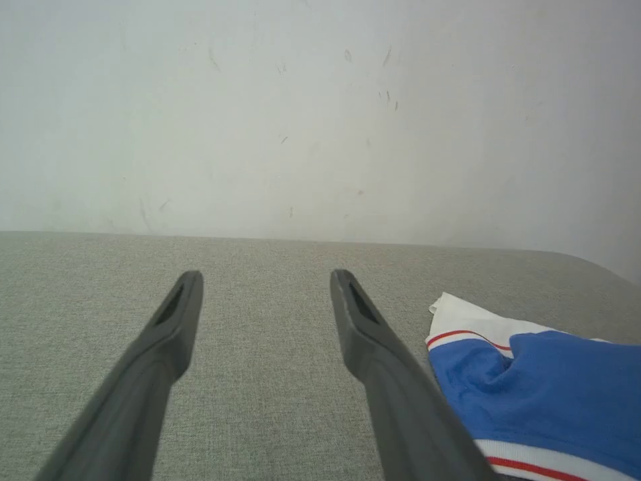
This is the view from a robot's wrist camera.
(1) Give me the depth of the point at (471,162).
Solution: 646 mm.
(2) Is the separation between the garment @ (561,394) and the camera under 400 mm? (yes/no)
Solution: Yes.
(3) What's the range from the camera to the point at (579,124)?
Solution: 660 mm.
